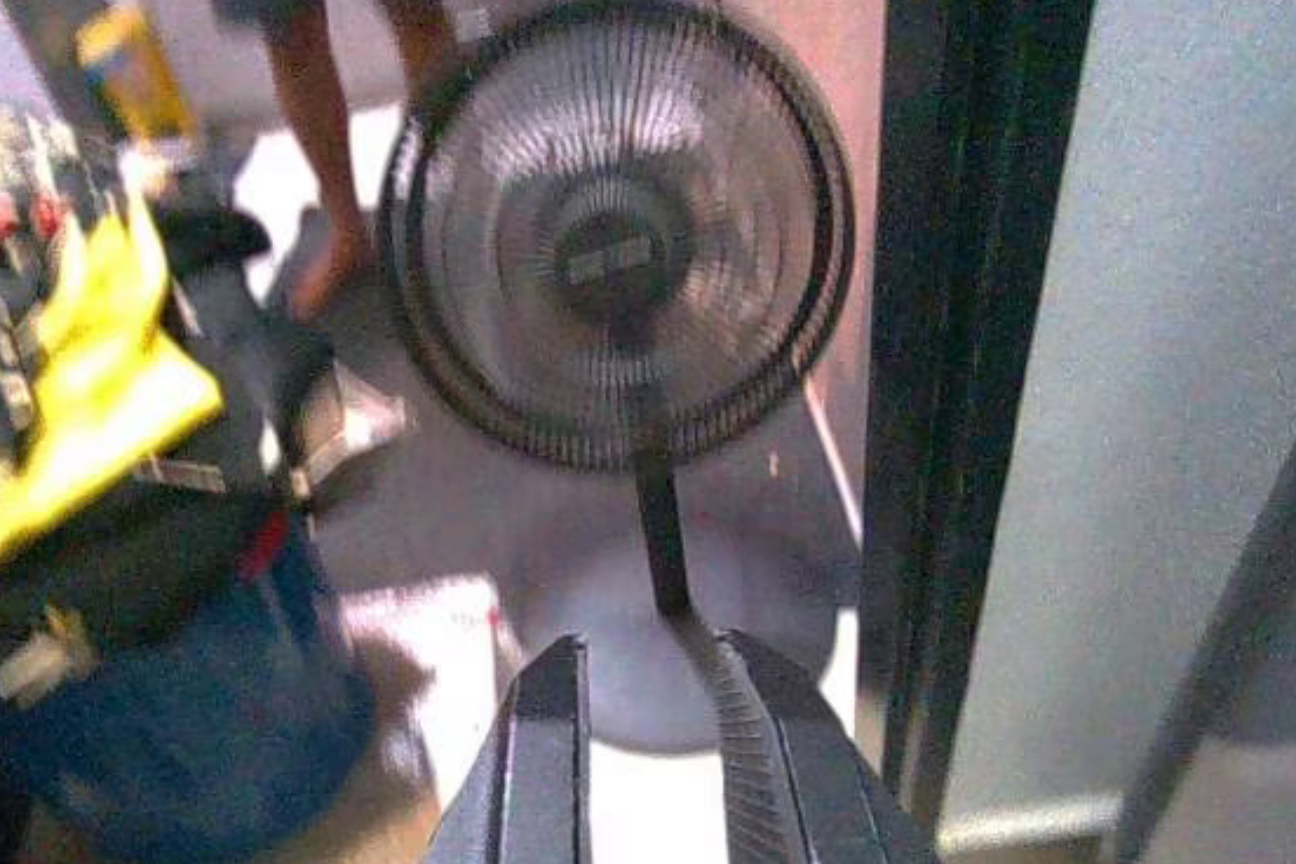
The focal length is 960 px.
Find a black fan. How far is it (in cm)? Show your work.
Pixel: (618, 196)
Endpoints: (482, 428), (810, 92)
Apparent size = sqrt((810 - 482)**2 + (428 - 92)**2) = 470 px
True size ~ 33.2 cm
Depth = focal length * true size / apparent size = 960 * 33.2 / 470 = 67.8 cm
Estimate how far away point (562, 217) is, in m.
0.679
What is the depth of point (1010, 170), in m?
0.454
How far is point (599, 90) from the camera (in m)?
0.646
